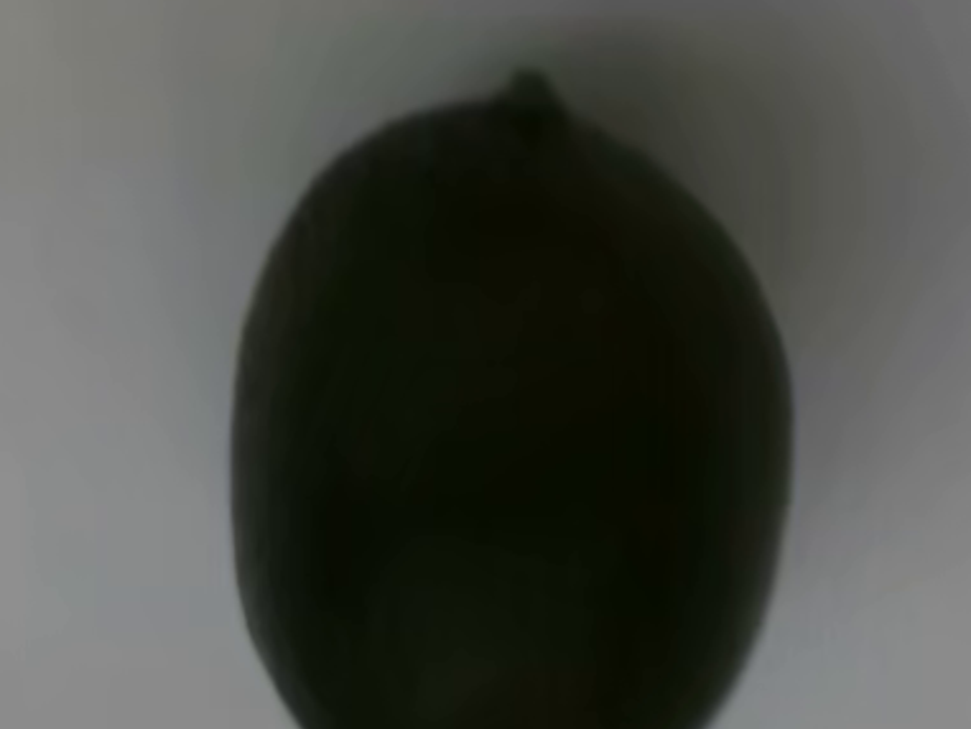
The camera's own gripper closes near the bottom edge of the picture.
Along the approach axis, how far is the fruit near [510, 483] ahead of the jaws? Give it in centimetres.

about 2.8cm

